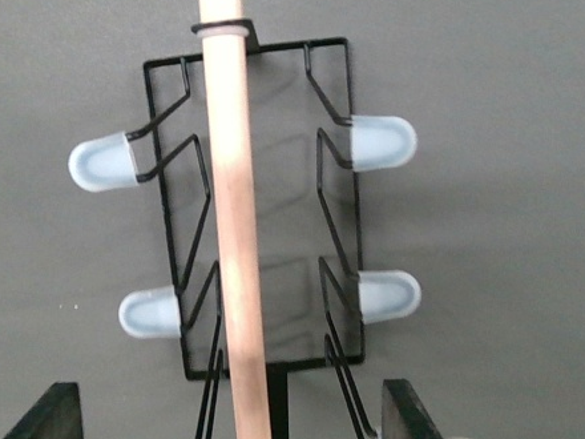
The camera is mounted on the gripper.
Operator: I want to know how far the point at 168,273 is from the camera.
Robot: ~36.2 cm
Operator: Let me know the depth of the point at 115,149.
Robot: ~18.7 cm
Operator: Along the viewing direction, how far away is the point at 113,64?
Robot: ~32.7 cm
